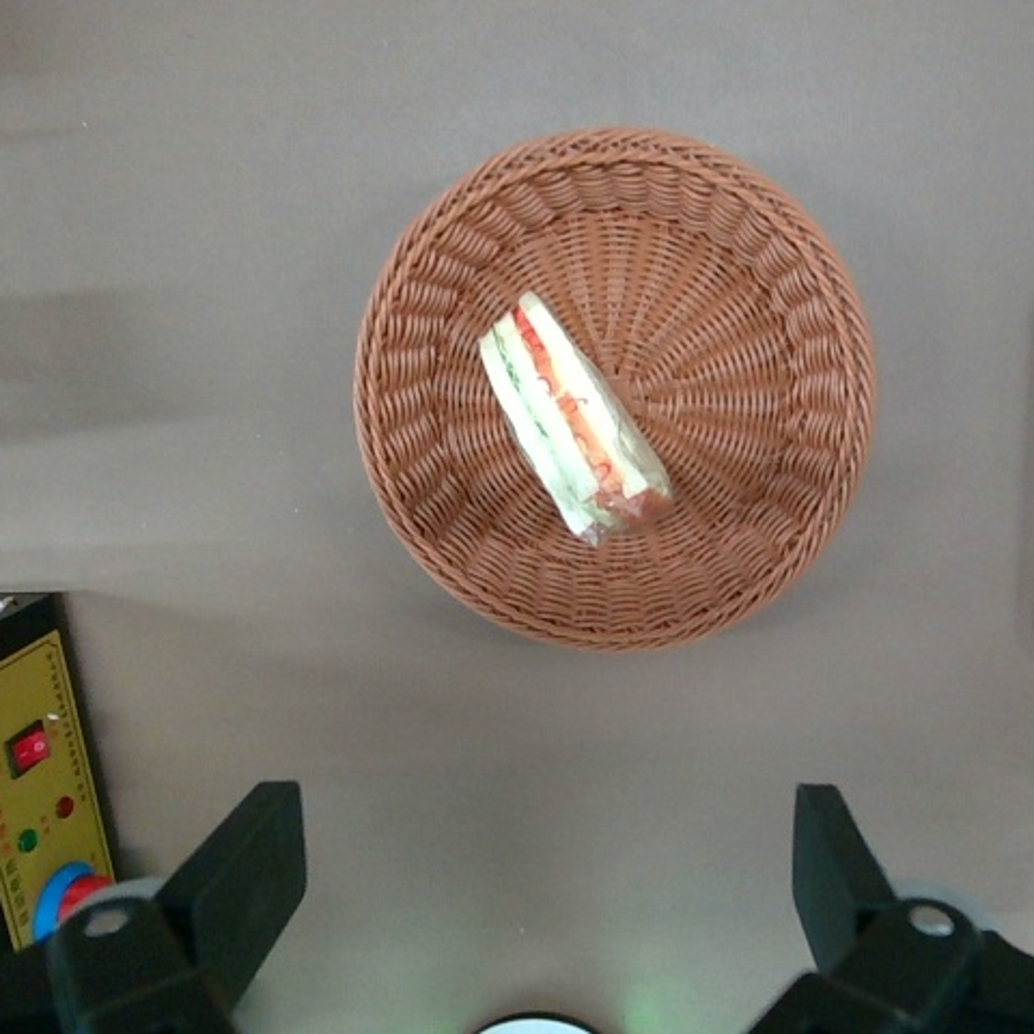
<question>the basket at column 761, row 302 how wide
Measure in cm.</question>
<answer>Approximately 29.0 centimeters.</answer>
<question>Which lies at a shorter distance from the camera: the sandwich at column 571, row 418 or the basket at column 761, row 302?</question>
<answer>The sandwich.</answer>
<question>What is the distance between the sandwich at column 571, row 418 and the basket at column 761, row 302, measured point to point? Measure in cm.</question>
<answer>Approximately 14.9 centimeters.</answer>
